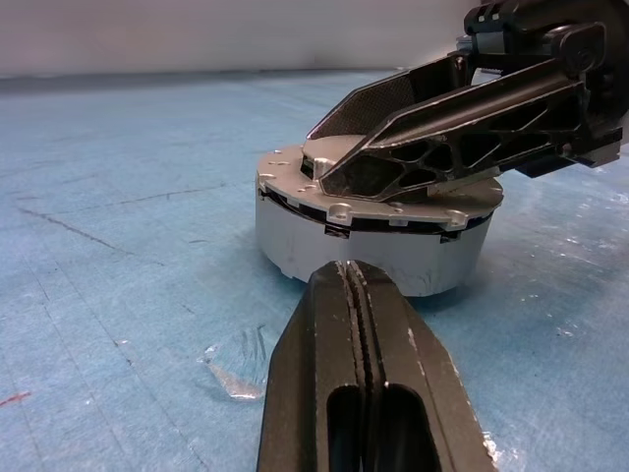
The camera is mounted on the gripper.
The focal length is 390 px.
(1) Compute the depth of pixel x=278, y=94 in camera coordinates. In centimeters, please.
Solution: Roughly 55.4 cm
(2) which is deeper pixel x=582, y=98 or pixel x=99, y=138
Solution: Pixel x=99, y=138
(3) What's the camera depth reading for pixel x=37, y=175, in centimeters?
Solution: Roughly 24.2 cm
